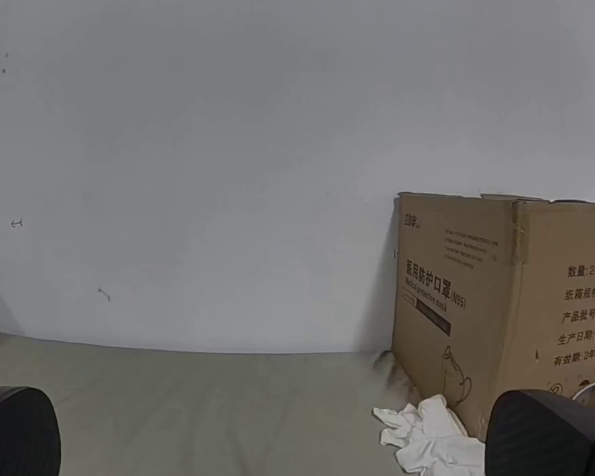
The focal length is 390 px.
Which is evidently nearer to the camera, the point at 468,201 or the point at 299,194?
the point at 468,201

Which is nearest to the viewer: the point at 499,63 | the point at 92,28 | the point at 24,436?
the point at 24,436

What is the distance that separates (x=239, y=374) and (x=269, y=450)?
1.143 ft

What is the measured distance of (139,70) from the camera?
105.6cm

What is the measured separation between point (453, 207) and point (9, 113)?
1391 millimetres

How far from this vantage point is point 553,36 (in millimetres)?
1125

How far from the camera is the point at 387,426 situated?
2.506ft

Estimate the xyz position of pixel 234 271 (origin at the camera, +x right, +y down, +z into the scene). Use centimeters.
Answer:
(-18.9, 10.1, 115.2)

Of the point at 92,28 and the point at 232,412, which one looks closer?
the point at 232,412

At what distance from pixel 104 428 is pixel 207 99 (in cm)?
92.6

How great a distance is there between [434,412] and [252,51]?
1.07m

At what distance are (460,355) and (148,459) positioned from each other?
64.2 centimetres

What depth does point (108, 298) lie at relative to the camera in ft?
3.72

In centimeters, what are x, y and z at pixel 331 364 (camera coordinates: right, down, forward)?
(10.1, 37.1, 109.2)

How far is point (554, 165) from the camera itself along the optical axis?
118.9cm

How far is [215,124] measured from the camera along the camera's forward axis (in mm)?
1096

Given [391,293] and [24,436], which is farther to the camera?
[391,293]

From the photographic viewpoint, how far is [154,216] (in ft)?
3.66

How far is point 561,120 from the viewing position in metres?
1.17

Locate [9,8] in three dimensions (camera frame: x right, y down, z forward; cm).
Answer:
(-105.4, -83.7, 97.6)

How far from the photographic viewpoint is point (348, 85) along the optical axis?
1107mm

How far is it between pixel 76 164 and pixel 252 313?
2.410 feet

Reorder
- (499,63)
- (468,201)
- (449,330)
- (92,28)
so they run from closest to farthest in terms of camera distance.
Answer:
(468,201) → (449,330) → (92,28) → (499,63)
